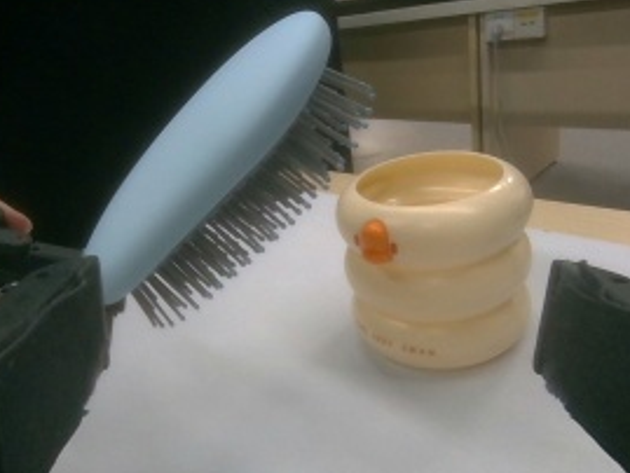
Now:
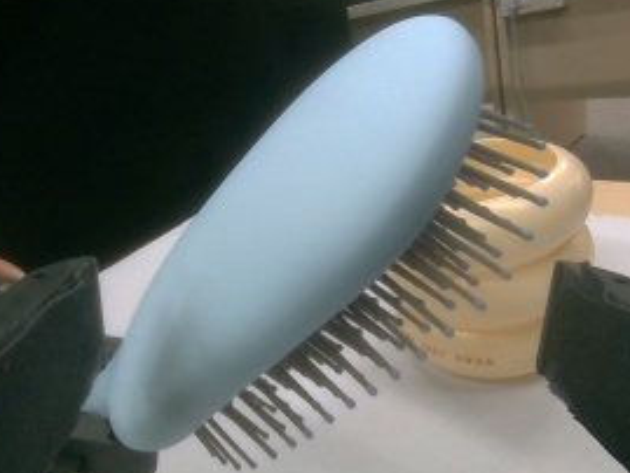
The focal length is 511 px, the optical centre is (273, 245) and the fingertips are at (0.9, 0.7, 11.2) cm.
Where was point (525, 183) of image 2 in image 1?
[469, 193]
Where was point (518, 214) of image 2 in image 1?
[460, 219]
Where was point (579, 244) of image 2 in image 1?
[519, 253]
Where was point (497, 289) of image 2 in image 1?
[439, 286]
